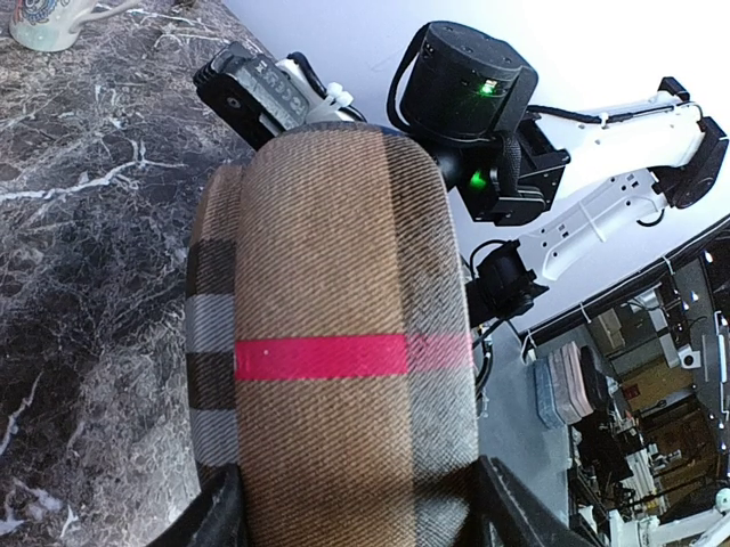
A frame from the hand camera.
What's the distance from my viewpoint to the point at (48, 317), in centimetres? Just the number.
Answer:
17.6
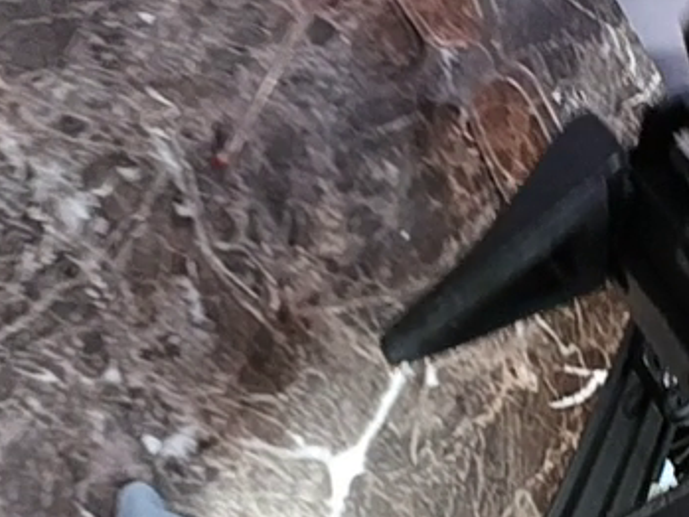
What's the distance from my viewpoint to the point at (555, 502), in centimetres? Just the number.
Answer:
31.2
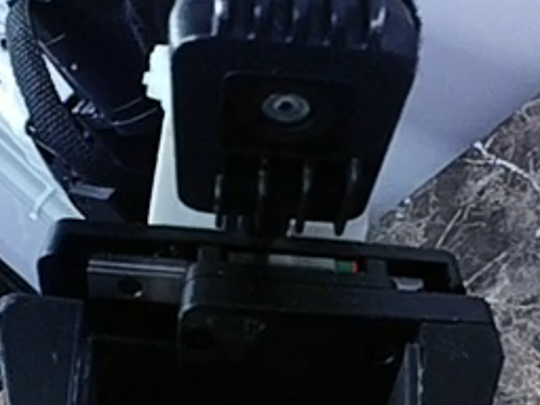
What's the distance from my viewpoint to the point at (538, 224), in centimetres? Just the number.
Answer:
48.8
